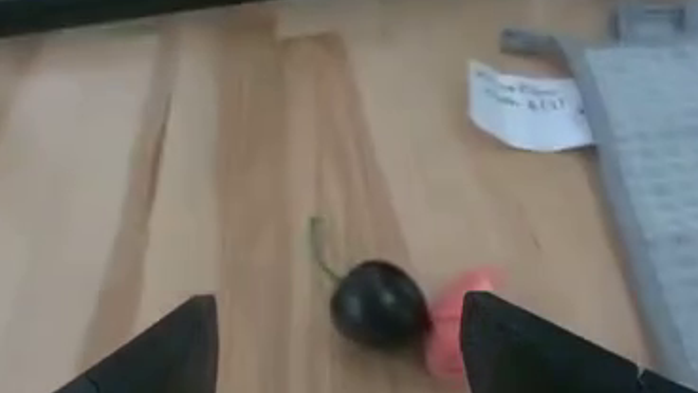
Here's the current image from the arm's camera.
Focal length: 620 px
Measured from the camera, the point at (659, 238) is 18.3cm away.
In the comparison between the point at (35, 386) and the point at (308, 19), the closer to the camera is the point at (35, 386).
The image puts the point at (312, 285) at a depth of 18.8cm.
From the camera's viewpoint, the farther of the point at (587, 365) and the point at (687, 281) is the point at (687, 281).
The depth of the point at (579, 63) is 23.2cm.
